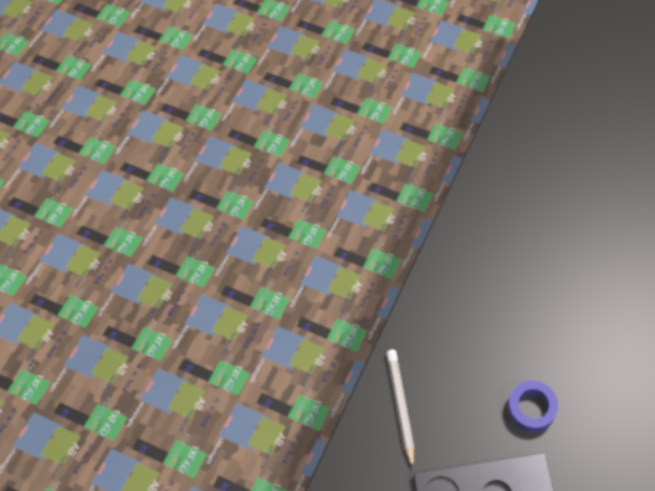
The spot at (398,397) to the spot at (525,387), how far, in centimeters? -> 13
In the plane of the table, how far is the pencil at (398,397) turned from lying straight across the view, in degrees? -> 82
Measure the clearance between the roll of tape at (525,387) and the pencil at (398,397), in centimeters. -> 10
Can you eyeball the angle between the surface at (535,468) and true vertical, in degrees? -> 90
